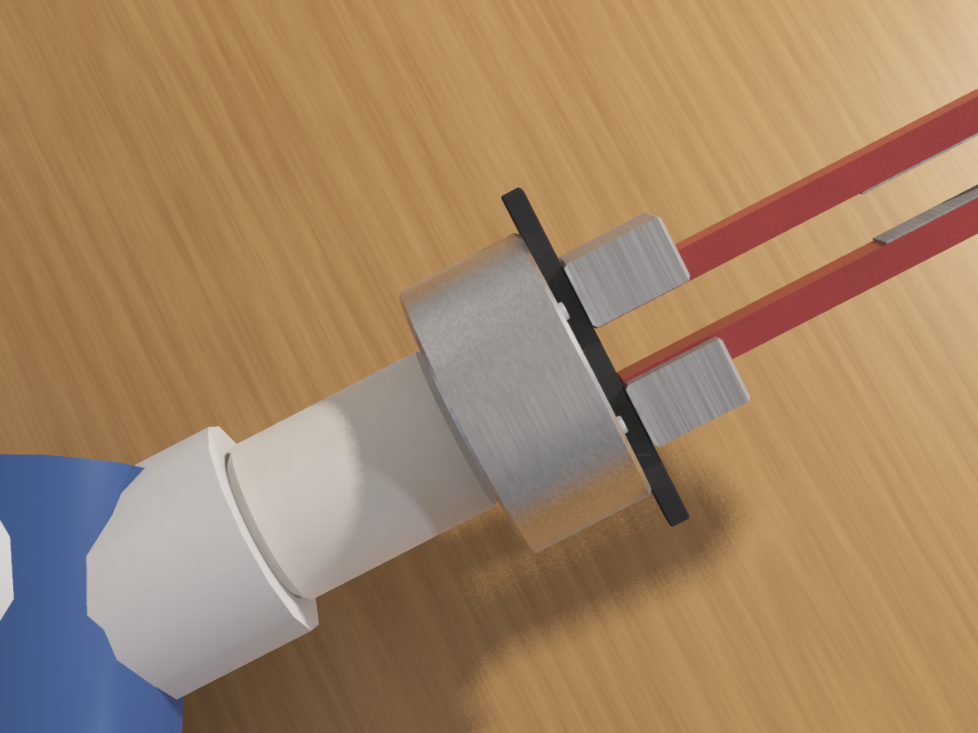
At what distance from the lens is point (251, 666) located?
543 mm

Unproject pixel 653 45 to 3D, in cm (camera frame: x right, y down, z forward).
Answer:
(5.6, -11.0, 59.8)

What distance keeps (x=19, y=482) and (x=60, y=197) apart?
0.161m

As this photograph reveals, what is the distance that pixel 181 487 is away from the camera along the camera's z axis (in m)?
0.454

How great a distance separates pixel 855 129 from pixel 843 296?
140mm

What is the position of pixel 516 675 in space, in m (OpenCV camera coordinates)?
(0.008, 0.096, 0.542)

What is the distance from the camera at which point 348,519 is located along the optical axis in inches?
17.87

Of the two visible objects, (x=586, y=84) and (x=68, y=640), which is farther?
(x=586, y=84)

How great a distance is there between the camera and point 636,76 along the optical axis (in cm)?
59.5

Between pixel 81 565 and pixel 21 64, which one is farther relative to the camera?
pixel 21 64

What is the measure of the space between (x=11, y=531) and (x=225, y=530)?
5.5 centimetres

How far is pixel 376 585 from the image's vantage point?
54.9 centimetres

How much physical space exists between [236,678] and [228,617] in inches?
3.82

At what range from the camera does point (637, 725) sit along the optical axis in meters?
0.537

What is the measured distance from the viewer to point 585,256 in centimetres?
45.7

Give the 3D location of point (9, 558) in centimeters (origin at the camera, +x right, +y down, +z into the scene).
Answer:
(-12.2, 4.9, 44.5)

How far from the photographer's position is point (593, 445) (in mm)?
438

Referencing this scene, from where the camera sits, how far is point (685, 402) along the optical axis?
18.23 inches

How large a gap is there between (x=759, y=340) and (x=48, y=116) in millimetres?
266

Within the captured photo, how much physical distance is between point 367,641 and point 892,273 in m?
0.199
